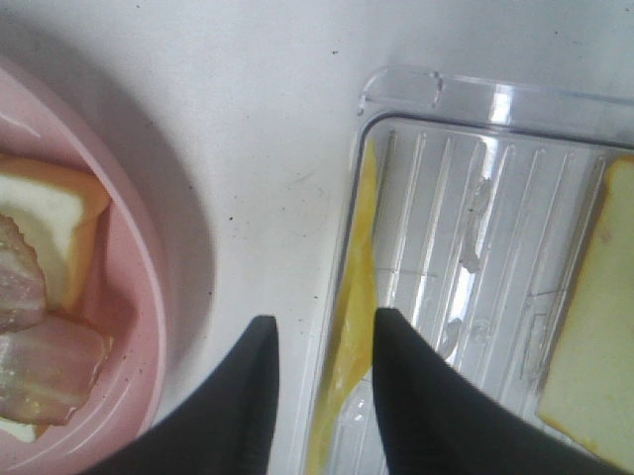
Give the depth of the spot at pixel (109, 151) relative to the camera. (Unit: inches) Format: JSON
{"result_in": 6.7}

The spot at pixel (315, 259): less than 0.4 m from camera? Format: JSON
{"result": true}

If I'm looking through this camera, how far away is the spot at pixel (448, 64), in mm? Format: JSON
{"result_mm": 175}

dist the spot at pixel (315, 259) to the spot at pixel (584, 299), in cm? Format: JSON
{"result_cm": 10.1}

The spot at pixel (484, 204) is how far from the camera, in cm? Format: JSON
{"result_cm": 19.0}

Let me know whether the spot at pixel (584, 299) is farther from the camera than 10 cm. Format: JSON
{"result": true}

